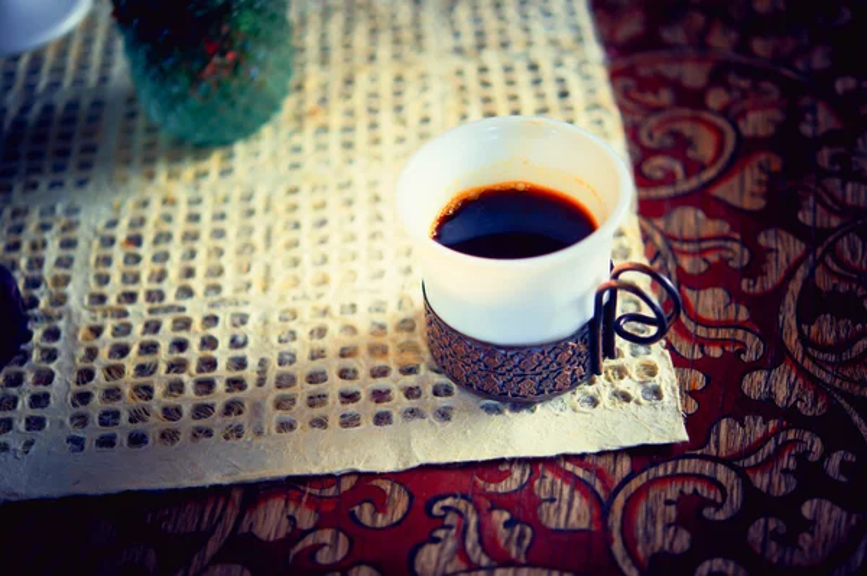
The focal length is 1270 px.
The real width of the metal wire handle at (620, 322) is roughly 26mm.
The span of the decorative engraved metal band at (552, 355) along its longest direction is 81mm.
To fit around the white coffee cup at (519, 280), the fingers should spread 73mm.
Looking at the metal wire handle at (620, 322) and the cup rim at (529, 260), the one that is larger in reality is the cup rim.
